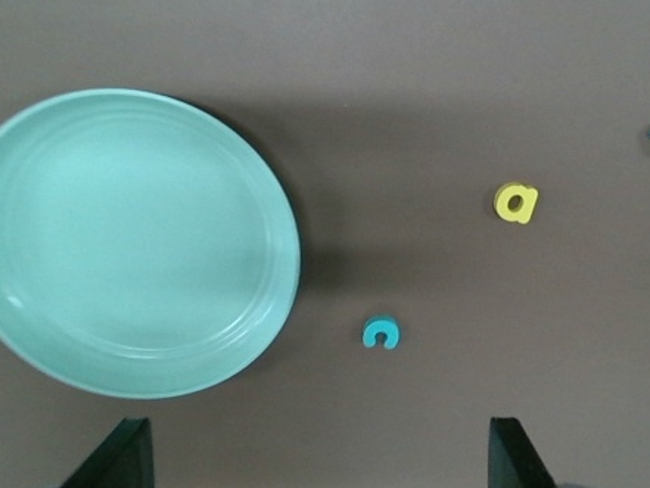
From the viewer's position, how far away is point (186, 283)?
374mm

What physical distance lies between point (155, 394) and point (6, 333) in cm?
9.6

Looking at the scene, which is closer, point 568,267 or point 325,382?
point 568,267

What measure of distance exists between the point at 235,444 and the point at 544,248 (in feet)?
0.85

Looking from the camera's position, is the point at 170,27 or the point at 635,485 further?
the point at 635,485

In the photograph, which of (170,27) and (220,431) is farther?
(220,431)

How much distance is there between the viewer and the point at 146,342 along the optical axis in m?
0.39

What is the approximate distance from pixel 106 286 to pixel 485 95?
0.27m

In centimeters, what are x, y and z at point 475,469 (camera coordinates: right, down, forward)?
(11.6, 17.4, 44.2)

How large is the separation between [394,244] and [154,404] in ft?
0.67

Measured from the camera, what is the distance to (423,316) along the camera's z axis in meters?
0.39

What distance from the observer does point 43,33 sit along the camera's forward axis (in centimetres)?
32.2

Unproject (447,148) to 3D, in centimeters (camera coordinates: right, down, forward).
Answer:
(7.7, -6.0, 35.0)

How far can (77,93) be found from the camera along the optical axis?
0.31 metres

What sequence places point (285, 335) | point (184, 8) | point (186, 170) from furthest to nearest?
point (285, 335), point (186, 170), point (184, 8)

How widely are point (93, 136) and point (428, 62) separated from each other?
0.660ft

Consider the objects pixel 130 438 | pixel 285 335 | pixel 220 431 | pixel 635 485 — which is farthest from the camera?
pixel 635 485

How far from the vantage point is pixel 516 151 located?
352mm

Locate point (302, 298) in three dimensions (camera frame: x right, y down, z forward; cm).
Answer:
(-1.4, 3.6, 38.6)

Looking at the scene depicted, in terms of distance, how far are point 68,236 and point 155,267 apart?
55mm

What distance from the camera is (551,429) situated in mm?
431

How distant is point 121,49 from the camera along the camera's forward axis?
32.6 centimetres

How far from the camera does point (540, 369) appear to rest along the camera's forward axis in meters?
0.41
